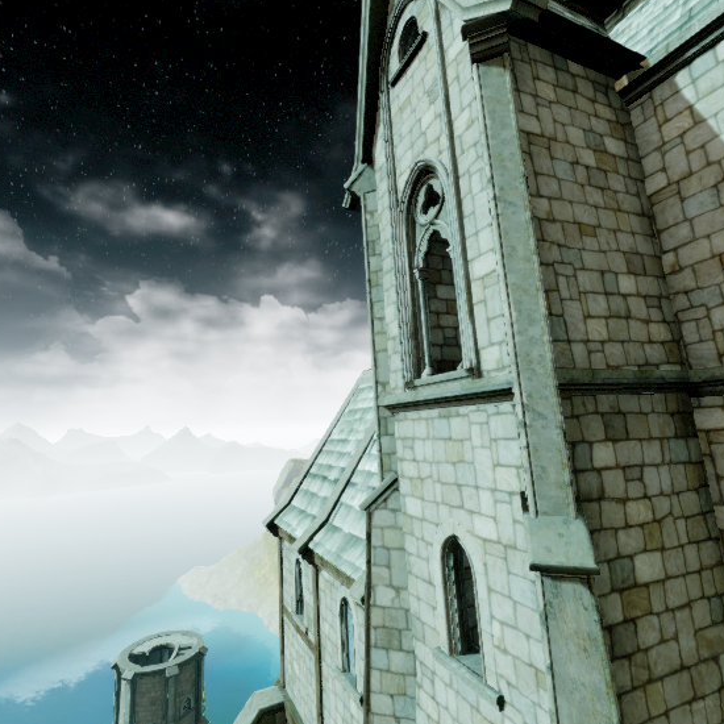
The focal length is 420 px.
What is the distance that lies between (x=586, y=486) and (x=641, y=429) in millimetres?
1429

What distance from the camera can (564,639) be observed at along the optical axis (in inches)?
188

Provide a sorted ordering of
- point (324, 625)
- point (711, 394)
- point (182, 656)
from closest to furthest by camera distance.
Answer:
point (711, 394)
point (324, 625)
point (182, 656)

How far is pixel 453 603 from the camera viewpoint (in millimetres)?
7212

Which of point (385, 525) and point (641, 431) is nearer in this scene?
point (641, 431)

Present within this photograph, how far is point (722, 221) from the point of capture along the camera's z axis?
6.42 m

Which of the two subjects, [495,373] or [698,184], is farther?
[698,184]

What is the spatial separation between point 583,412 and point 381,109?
7547mm

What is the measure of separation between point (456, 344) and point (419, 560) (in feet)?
14.6

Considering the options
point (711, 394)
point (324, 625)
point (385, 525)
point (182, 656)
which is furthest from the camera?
point (182, 656)

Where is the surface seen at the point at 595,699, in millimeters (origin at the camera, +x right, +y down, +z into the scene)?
(2369, 3429, 4594)

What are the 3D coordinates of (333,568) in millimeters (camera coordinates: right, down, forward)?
(-773, 5375, 11299)

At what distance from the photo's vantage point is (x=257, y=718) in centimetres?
1454

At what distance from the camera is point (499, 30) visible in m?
5.92

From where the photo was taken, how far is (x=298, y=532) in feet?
45.5

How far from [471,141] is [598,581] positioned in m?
6.34

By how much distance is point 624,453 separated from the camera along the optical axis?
5.92 metres

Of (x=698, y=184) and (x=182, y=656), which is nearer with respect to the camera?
(x=698, y=184)

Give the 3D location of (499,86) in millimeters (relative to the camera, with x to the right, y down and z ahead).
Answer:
(2000, -4048, 6091)

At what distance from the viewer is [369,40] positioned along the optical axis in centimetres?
903

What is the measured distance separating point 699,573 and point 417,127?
847 cm

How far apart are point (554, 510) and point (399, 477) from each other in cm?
368

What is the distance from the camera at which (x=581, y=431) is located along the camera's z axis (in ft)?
18.5
